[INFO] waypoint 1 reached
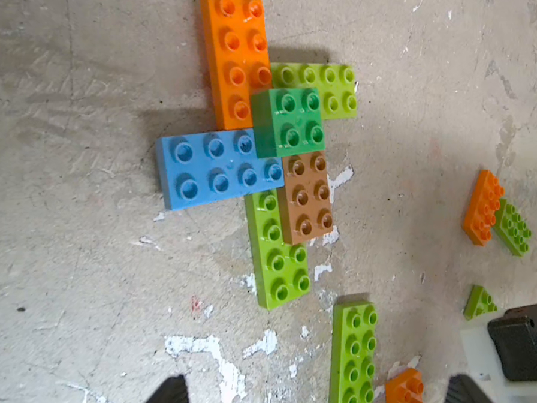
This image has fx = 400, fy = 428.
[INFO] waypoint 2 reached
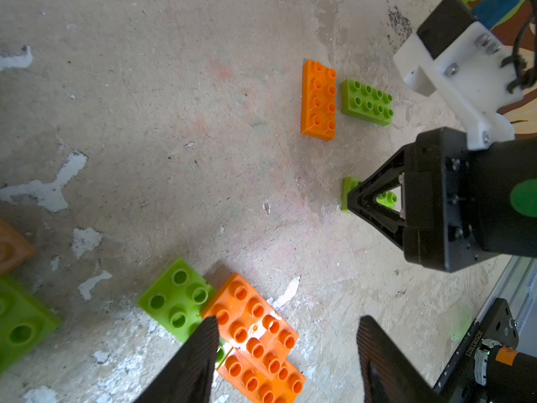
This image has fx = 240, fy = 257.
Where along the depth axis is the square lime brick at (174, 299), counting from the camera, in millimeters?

about 142 mm

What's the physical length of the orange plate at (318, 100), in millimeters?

about 65 mm

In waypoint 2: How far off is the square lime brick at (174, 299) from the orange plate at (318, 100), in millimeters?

about 179 mm

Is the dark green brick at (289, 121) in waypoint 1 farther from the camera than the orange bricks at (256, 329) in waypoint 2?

yes

